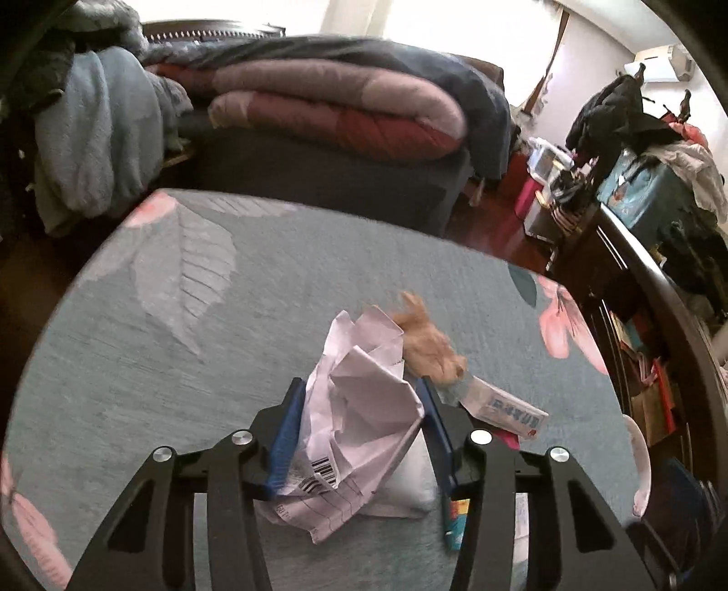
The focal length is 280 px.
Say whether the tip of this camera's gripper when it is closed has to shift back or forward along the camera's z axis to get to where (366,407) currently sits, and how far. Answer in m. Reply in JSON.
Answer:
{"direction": "back", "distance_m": 0.033}

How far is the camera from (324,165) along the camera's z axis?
1.539ft

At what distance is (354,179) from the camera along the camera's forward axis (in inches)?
18.36

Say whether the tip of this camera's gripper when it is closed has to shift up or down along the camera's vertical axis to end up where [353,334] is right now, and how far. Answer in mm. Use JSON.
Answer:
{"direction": "up", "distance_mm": 24}

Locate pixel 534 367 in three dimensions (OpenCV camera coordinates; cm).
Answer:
(15.8, 5.0, 21.3)

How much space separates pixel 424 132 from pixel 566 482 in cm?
46.4

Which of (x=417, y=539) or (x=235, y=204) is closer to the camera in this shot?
(x=417, y=539)

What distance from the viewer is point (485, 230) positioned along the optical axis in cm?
164.8

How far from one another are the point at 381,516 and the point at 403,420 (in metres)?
0.071

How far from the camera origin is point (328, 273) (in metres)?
0.222

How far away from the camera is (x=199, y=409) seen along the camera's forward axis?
12.8 cm

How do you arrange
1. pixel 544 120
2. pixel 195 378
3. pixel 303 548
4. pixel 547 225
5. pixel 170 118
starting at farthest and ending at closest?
1. pixel 544 120
2. pixel 547 225
3. pixel 170 118
4. pixel 195 378
5. pixel 303 548

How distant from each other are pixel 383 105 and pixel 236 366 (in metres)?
0.447

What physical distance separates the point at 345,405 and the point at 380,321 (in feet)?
0.168

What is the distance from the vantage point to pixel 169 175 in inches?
18.27

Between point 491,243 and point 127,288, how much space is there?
174.6 cm

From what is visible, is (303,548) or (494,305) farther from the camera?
(494,305)

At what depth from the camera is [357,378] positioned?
0.100 meters

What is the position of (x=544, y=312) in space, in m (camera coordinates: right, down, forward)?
(0.217, 0.000, 0.275)

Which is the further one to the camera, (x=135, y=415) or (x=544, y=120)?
(x=544, y=120)

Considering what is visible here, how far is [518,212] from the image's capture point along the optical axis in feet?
6.712

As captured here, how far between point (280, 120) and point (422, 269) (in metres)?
0.433

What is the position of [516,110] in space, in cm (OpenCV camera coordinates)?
(156.1, -201.8, 189.7)

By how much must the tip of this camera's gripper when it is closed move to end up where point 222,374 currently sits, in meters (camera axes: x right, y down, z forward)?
(-0.080, 0.002, 0.015)

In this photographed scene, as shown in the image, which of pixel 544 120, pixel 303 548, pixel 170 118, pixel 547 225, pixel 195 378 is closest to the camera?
pixel 303 548

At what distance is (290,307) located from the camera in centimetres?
19.0

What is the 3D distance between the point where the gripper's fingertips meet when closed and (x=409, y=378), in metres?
0.040
